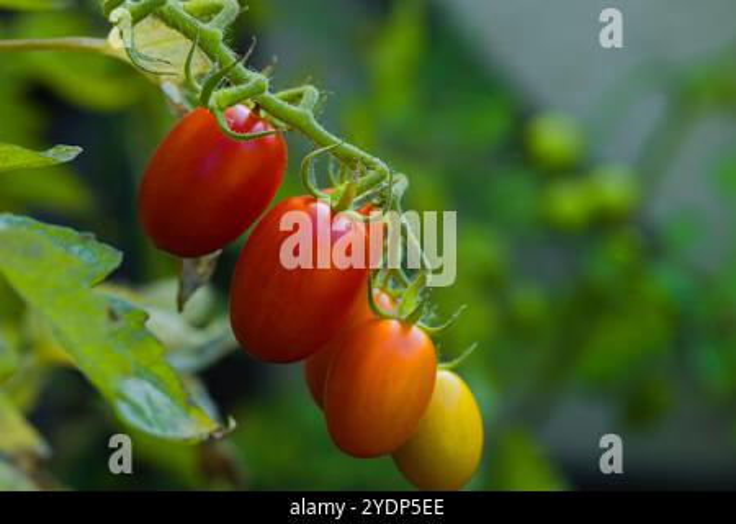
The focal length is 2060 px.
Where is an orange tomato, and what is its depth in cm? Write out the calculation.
Position in the image: (378, 385)
Opposite edges: (354, 456), (401, 323)
Span in pixels = √((401 − 354)² + (456 − 323)²) = 141 px
Real span ≈ 3.5 cm
Depth = focal length × real span / span in pixels = 2060 × 3.5 / 141 = 51.1 cm
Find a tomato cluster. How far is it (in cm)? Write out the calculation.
Position in the image: (313, 300)
Opposite edges: (169, 136), (466, 480)
Span in pixels = √((466 − 169)² + (480 − 136)²) = 454 px
Real span ≈ 11.2 cm
Depth = focal length × real span / span in pixels = 2060 × 11.2 / 454 = 50.8 cm
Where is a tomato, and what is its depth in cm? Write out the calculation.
Position in the image: (296, 290)
Opposite edges: (264, 359), (326, 203)
Span in pixels = √((326 − 264)² + (359 − 203)²) = 168 px
Real span ≈ 4.1 cm
Depth = focal length × real span / span in pixels = 2060 × 4.1 / 168 = 50.3 cm
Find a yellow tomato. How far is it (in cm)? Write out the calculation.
Position in the image: (444, 439)
Opposite edges: (429, 488), (462, 379)
Span in pixels = √((462 − 429)² + (488 − 379)²) = 114 px
Real span ≈ 2.9 cm
Depth = focal length × real span / span in pixels = 2060 × 2.9 / 114 = 52.4 cm
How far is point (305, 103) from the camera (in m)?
0.49
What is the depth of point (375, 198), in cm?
50.6
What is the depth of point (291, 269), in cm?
50.1
